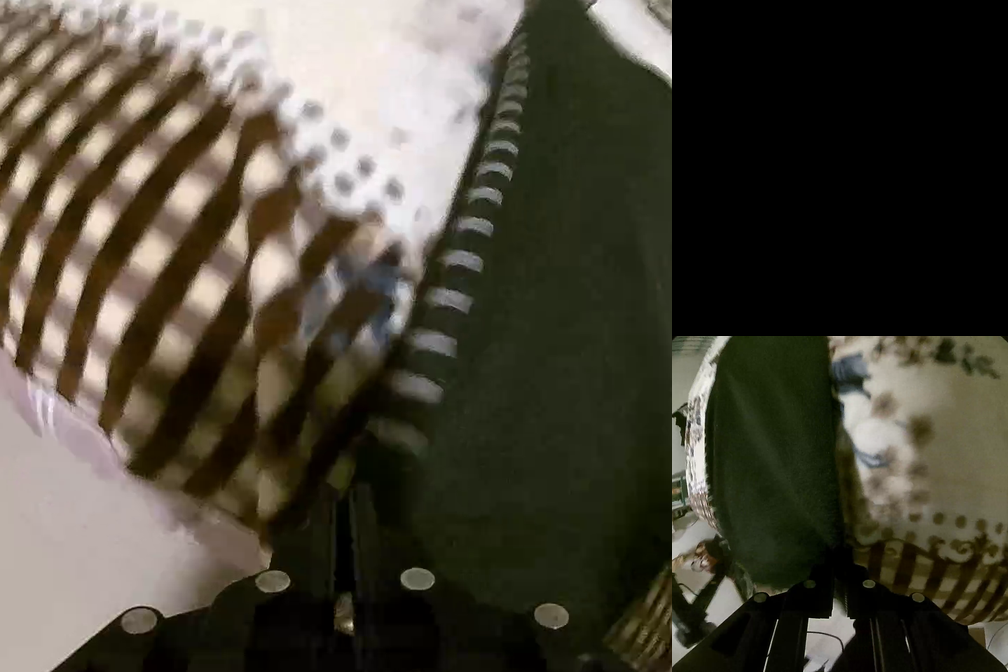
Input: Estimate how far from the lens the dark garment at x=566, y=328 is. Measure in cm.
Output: 19.0cm
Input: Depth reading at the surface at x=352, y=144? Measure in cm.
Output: 21.0cm
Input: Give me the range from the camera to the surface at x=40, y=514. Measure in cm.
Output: 13.3cm
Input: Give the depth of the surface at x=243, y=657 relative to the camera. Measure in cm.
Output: 5.6cm
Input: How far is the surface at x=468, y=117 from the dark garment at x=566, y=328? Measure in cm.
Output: 15.0cm
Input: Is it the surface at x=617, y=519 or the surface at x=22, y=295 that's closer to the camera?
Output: the surface at x=22, y=295
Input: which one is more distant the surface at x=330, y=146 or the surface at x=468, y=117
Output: the surface at x=468, y=117
